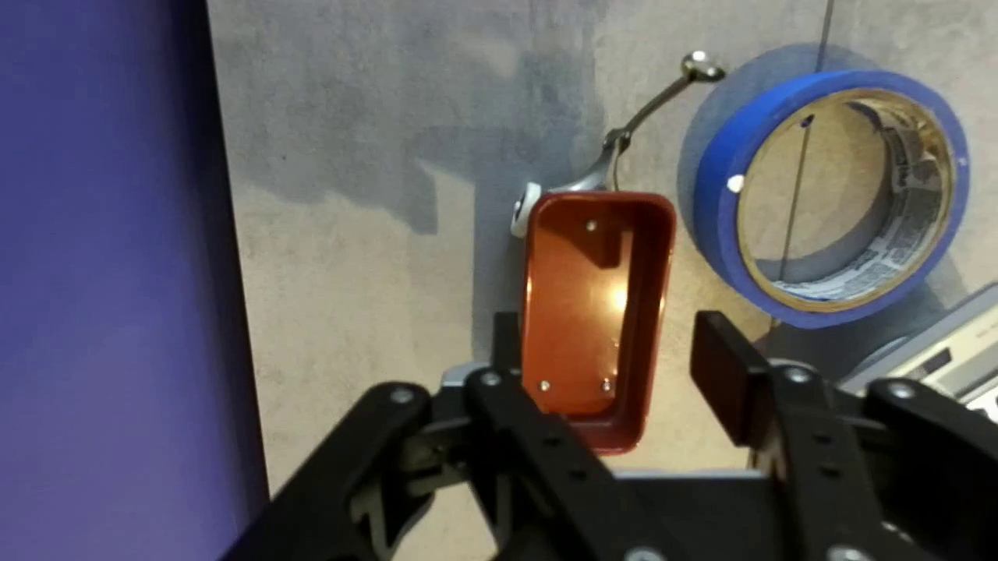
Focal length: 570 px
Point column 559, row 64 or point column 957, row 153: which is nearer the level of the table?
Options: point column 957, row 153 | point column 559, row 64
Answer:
point column 559, row 64
